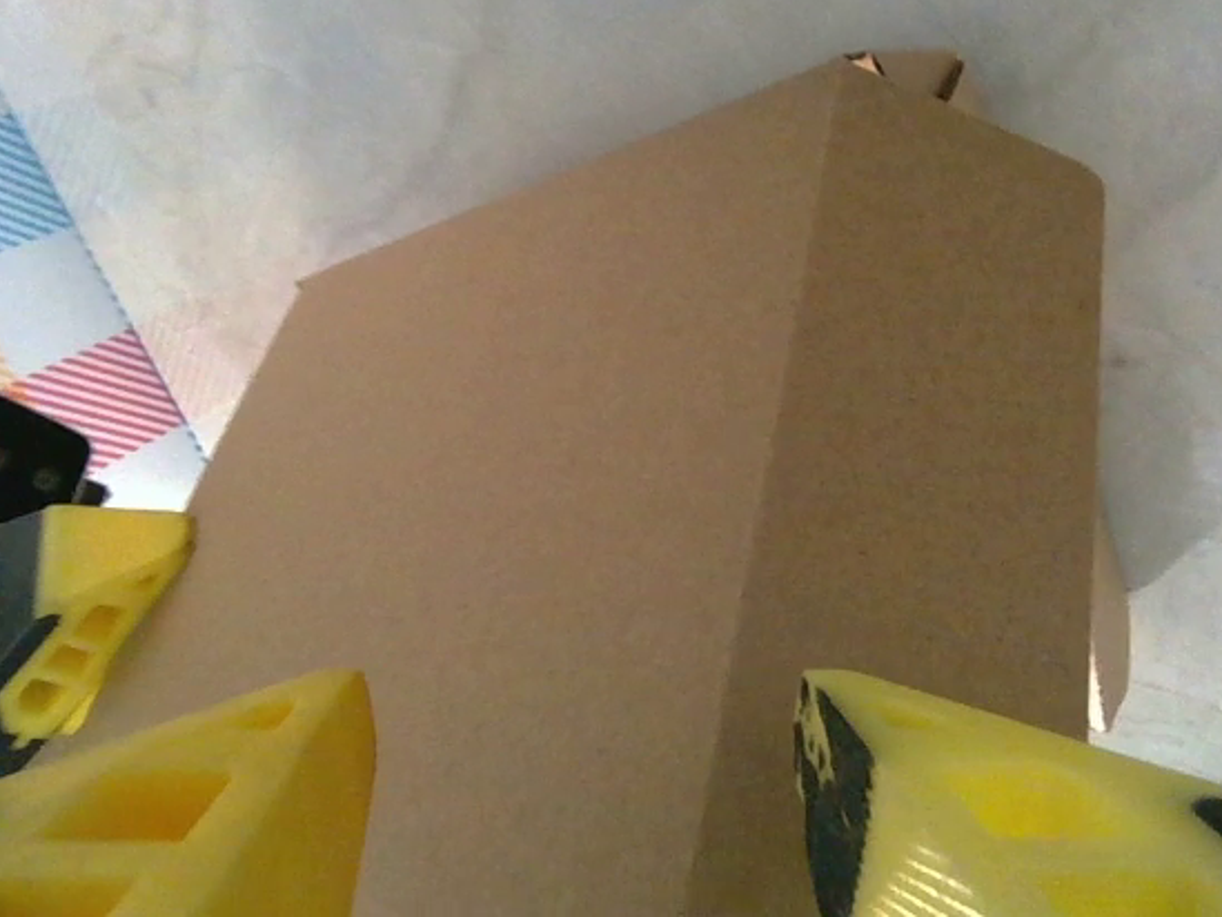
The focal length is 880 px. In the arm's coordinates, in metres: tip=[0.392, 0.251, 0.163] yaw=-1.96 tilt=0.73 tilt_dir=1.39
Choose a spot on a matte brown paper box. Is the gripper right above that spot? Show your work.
Matte brown paper box: pixel (720, 415)
Going straight down, the gripper lands at: (729, 565)
Error right in the picture: about -0.015 m
Error up in the picture: about 0.007 m
Picture right, in the arm's axes = (cos(yaw), sin(yaw)) = (cos(-1.96), sin(-1.96)) = (-0.379, -0.925)
Picture up, in the arm's axes = (-sin(yaw), cos(yaw)) = (0.925, -0.379)
Move = error right * picture right + error up * picture up = -0.015 * (-0.379, -0.925) + 0.007 * (0.925, -0.379) = (0.012, 0.011) m
Goal = tip + move = (0.392, 0.251) + (0.012, 0.011) = (0.404, 0.262) m
Distance to move = sqrt(0.012^2 + 0.011^2) = 0.016 m
Lined up (within 0.02 m)? 0.016 < 0.02, so yes
